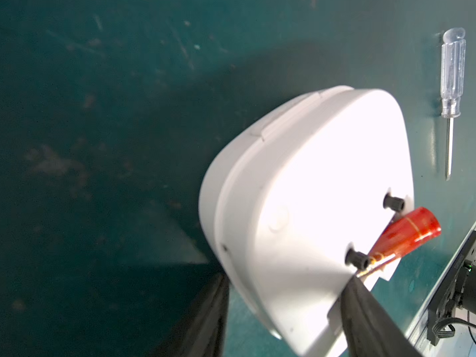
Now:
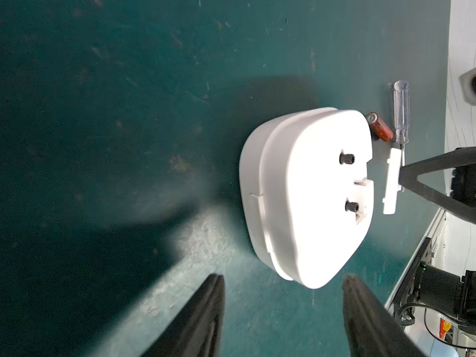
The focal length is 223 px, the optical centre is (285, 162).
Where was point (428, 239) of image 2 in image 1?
[475, 234]
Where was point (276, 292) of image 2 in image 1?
[261, 327]
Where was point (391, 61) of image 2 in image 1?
[441, 2]
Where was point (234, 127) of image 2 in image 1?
[163, 102]
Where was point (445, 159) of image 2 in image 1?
moved
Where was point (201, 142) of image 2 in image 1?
[96, 130]
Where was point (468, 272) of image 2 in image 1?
out of view
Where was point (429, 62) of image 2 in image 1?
out of view
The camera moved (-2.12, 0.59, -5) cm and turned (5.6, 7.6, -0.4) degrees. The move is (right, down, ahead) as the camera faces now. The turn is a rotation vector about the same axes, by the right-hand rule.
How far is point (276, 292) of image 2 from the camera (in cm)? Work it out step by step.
Same point in image 1: (261, 327)
Lens distortion: small, but non-square pixels can throw off triangulation
Depth by eye ~ 15.3 cm
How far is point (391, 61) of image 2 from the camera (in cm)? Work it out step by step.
Same point in image 1: (441, 2)
Lens distortion: small, but non-square pixels can throw off triangulation
Depth by eye ~ 26.3 cm
